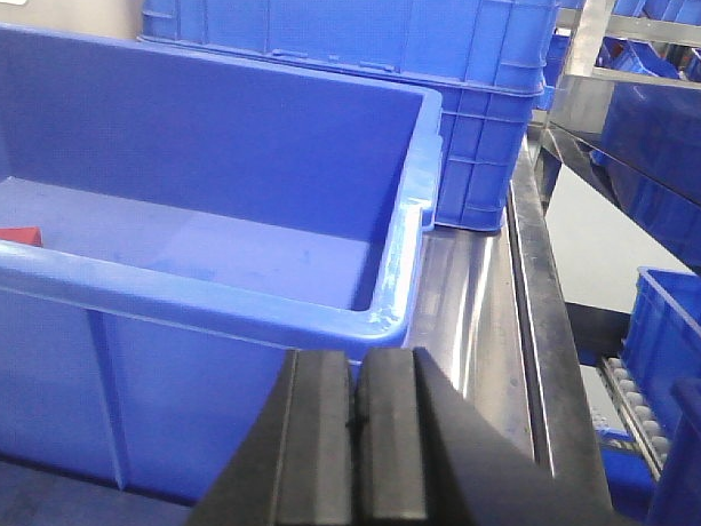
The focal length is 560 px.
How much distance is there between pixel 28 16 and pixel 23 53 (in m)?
0.06

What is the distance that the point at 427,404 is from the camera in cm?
9.5

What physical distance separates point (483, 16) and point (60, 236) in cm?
46.2

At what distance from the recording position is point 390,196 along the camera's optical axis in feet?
1.86

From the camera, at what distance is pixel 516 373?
0.46 m

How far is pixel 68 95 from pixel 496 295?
0.47 meters

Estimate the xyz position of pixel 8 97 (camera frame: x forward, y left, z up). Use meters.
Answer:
(0.590, 0.353, 0.171)

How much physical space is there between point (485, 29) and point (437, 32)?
0.152ft

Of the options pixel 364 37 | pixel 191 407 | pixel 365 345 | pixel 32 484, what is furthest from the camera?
pixel 364 37

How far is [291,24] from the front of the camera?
1.884ft

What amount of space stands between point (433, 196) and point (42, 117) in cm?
46.5

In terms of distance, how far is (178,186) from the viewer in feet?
2.00

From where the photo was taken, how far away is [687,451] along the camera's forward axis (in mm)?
552

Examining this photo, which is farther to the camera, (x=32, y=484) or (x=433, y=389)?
(x=32, y=484)

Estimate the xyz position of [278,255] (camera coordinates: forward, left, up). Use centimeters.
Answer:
(56.5, 7.1, 0.7)

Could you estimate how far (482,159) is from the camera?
60.1 cm

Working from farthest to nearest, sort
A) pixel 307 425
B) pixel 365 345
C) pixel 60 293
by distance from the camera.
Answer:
1. pixel 60 293
2. pixel 365 345
3. pixel 307 425

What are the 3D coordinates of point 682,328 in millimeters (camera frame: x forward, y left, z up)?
(829, -478, -95)

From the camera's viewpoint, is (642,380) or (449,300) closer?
(449,300)

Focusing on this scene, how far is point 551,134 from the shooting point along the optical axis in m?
0.82

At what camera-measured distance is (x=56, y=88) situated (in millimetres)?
574

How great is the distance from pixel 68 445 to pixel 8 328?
0.258 feet
